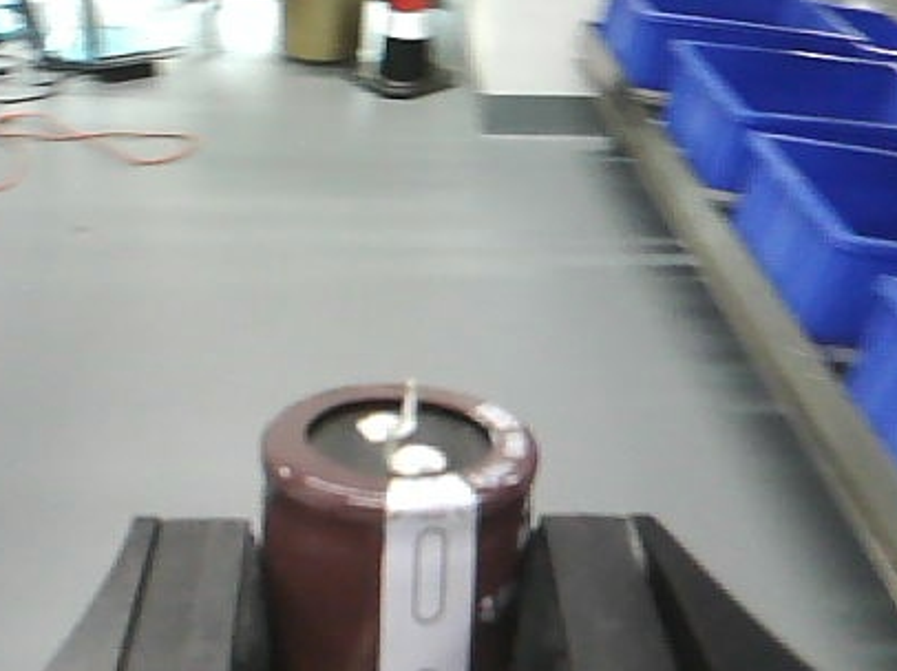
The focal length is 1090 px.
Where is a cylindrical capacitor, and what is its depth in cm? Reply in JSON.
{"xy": [396, 488], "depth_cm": 10.9}
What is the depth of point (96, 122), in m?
2.721
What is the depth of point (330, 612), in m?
0.111
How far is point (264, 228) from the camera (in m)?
2.331
